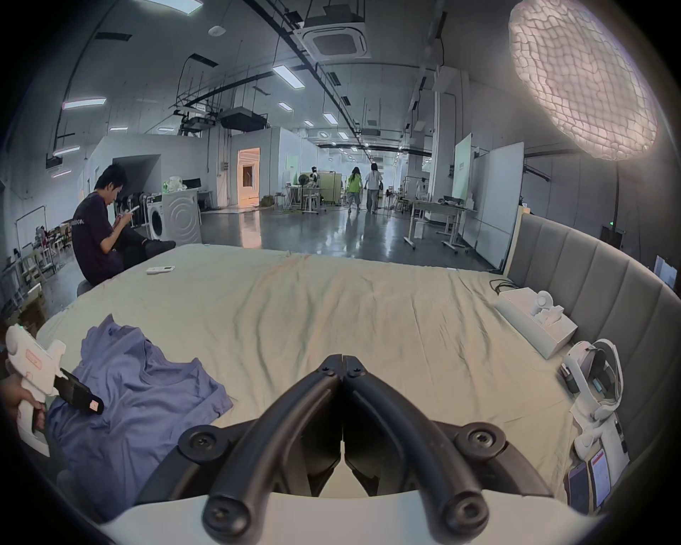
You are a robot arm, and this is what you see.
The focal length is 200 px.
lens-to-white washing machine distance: 1952 millimeters.
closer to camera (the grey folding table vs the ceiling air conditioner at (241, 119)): The grey folding table.
